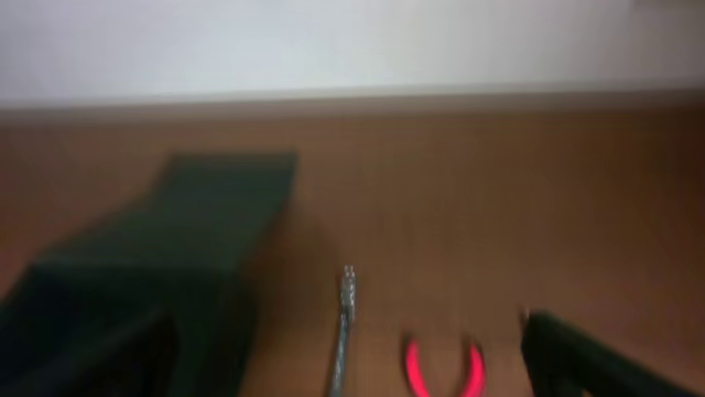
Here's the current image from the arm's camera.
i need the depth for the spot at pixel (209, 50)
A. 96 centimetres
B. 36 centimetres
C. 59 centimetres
C
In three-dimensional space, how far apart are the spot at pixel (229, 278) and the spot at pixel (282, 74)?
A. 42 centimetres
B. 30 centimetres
A
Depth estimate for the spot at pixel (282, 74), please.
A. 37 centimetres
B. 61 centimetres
B
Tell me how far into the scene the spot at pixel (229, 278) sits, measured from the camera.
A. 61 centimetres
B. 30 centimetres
B
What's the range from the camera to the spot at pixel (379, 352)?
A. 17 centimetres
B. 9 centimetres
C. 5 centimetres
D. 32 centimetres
D
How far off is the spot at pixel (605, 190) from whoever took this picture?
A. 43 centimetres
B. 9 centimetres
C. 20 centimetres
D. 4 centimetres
A
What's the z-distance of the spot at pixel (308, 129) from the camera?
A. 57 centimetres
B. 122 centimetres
A
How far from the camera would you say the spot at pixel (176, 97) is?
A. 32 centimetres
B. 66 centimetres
B
